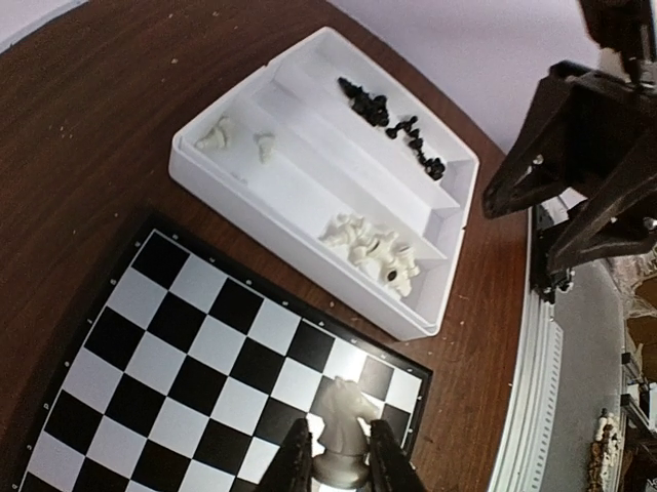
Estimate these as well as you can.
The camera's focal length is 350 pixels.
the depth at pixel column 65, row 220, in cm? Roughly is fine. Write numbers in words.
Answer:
Twenty centimetres
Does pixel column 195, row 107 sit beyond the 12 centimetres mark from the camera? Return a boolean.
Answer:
True
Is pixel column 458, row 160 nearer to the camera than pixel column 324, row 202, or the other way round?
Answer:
Pixel column 324, row 202
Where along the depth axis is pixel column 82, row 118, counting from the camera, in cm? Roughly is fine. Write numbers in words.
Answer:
Twenty-three centimetres
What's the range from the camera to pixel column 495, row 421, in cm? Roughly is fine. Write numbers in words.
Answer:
Thirty-five centimetres
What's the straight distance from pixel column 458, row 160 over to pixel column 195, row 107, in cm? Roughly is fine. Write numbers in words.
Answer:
Thirty-four centimetres
